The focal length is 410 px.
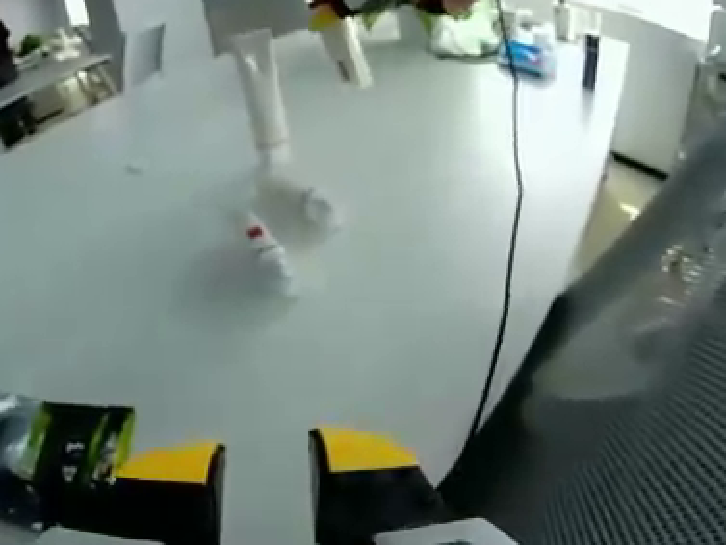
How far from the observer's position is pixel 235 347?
0.305m

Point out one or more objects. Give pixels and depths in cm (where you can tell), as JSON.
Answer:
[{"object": "black cable", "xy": [515, 226]}, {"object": "standing tube", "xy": [262, 93], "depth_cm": 44.6}, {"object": "green-and-black packet", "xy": [54, 443], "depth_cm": 22.3}, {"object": "mesh chair", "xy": [686, 363]}, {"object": "pump bottle", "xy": [334, 35], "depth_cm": 43.0}]

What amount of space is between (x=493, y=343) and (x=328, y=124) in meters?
0.454

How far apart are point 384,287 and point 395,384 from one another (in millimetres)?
96

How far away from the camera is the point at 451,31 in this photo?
0.990 m

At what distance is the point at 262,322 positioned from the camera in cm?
32.4

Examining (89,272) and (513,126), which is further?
(513,126)

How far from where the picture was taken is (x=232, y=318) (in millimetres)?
326

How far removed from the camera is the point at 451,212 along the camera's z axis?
429 millimetres

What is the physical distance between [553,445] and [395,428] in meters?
0.112

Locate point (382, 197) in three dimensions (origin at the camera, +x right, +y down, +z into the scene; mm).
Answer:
(23, -83, 454)

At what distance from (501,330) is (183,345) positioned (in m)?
0.255

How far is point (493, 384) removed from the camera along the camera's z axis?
0.279 meters

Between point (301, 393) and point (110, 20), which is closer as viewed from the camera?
point (301, 393)

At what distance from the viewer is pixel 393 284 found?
0.355m

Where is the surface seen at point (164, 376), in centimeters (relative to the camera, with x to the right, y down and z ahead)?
(-14.9, 8.3, 28.1)

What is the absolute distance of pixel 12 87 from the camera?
1862mm

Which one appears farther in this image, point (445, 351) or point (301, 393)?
point (445, 351)
